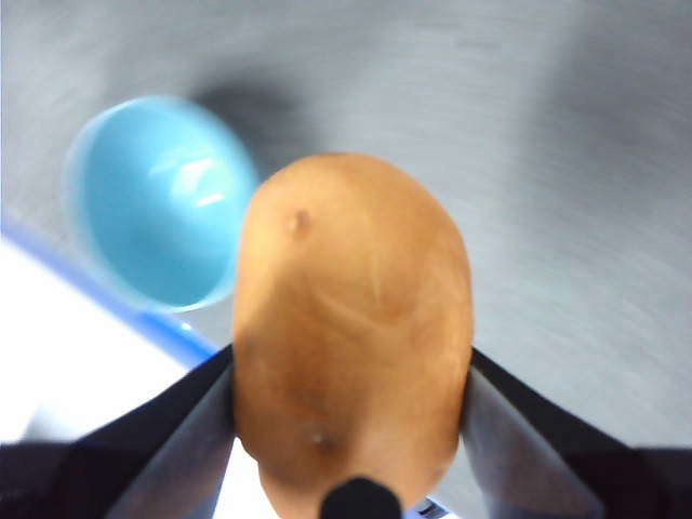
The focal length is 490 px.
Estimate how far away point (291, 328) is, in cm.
9.6
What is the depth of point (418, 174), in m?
0.280
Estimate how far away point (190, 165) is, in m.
0.312
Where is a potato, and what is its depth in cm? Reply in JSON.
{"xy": [351, 325], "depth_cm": 9.4}
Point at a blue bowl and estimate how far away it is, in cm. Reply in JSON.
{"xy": [157, 199], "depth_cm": 32.1}
